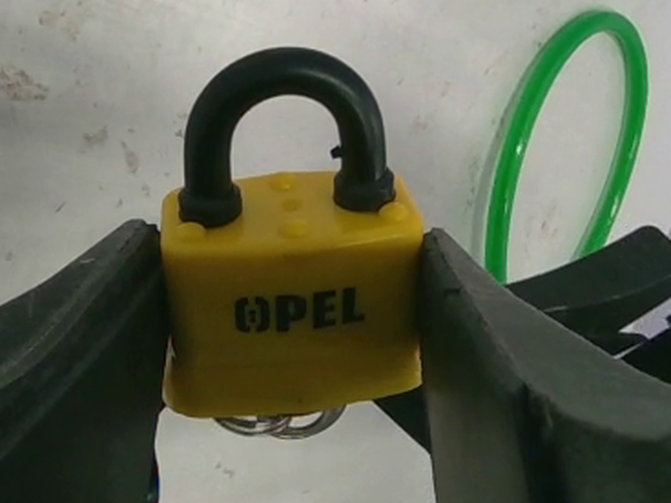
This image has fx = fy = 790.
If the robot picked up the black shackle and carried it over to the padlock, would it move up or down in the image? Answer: down
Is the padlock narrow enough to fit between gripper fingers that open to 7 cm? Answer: yes
